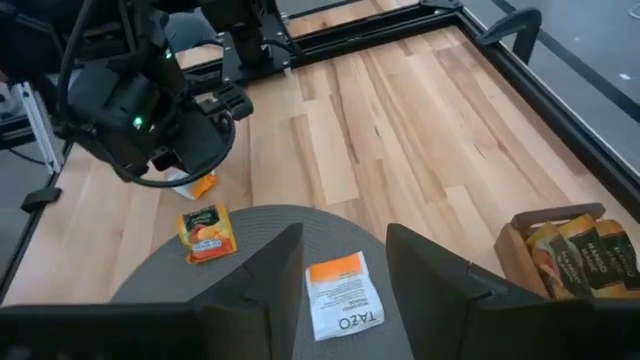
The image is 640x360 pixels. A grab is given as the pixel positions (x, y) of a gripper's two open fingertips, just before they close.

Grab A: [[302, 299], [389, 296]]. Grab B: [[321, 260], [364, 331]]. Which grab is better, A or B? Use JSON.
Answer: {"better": "A", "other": "slips"}

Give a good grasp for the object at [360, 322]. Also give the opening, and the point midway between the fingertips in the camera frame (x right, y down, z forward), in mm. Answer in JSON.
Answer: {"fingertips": [[300, 304], [385, 284]], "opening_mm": 88, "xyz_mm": [26, 113, 324]}

